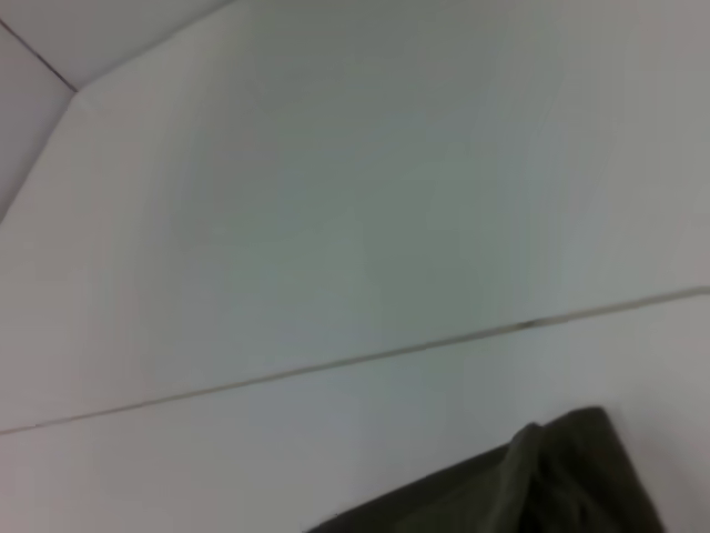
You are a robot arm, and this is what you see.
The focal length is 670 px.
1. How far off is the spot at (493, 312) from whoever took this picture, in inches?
About 14.2 in.
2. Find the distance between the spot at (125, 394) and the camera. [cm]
I'd say 50.6 cm.
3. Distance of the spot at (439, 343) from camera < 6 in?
no
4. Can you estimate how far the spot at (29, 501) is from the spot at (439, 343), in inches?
Straight line: 13.4 in.
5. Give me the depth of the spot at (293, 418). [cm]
It's 39.8 cm away.
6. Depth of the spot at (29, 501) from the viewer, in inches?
19.6 in.
